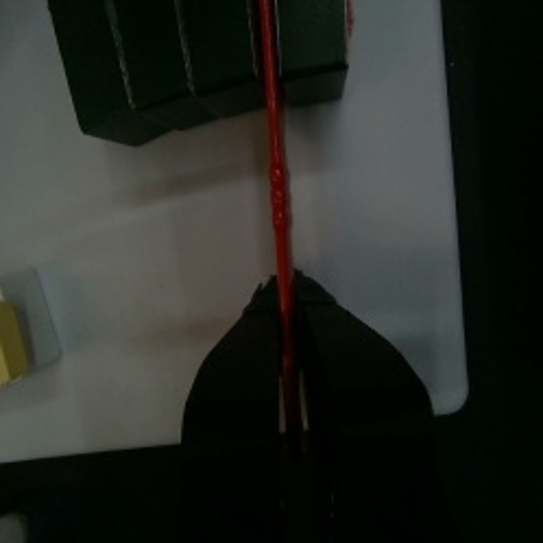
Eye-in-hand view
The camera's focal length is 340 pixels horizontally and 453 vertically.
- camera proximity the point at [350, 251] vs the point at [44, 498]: point at [350, 251]
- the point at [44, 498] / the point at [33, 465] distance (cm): 1.4
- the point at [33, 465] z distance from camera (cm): 17.8
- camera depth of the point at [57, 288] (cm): 16.3
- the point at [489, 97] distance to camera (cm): 12.8
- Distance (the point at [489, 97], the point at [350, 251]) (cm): 6.7
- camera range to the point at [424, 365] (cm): 14.2
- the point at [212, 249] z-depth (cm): 15.0
